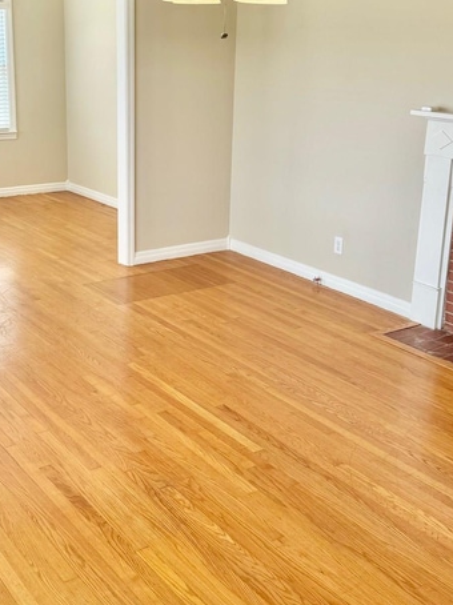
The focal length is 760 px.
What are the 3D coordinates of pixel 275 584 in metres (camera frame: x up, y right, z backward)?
(-0.91, 0.15, -2.59)

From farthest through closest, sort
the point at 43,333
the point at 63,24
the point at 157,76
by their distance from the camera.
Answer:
the point at 63,24, the point at 157,76, the point at 43,333

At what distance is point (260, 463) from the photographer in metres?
3.26

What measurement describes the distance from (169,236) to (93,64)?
241 cm

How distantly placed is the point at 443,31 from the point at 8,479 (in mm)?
3358

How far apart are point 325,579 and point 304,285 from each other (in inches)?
121

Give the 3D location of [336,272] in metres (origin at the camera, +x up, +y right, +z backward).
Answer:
(0.22, 0.76, -5.42)

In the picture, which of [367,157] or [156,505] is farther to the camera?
[367,157]

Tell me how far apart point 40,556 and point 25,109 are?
5.94 m

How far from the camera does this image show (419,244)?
15.5 feet

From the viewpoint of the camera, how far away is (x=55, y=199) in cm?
776

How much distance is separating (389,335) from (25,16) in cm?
509

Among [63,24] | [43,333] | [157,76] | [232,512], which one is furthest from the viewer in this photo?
[63,24]

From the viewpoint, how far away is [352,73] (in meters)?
4.93

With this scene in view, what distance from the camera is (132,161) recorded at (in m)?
5.52

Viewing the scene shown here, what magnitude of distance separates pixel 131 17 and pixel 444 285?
9.10ft

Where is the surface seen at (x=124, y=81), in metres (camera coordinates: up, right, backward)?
(1.57, -0.73, -5.31)

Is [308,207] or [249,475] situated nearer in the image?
[249,475]

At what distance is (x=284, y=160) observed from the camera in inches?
220

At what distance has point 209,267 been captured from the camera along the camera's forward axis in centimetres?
584

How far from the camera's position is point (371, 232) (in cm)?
508

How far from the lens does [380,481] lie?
3186 mm

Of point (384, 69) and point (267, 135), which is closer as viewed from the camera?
point (384, 69)
